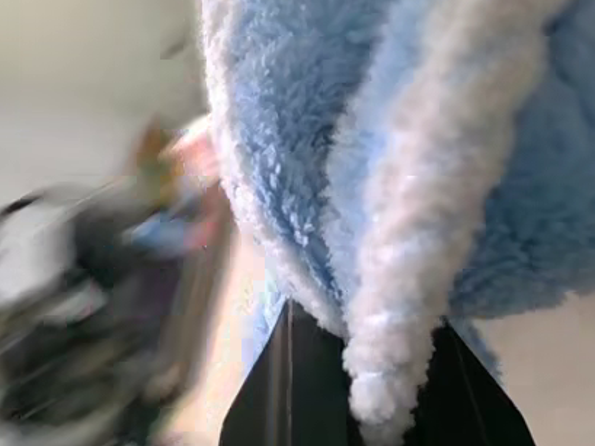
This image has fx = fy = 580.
Distance of the spot at pixel column 309, row 398 from the lens? Measure in cm. Answer in JSON. Answer: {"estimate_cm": 5.9}
Distance of the spot at pixel column 367, row 130 from the lens? Measure in cm. Answer in JSON. Answer: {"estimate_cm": 6.9}
Distance of the spot at pixel column 522, row 215 from the lens? Measure in cm. Answer in JSON. Answer: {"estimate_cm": 7.0}
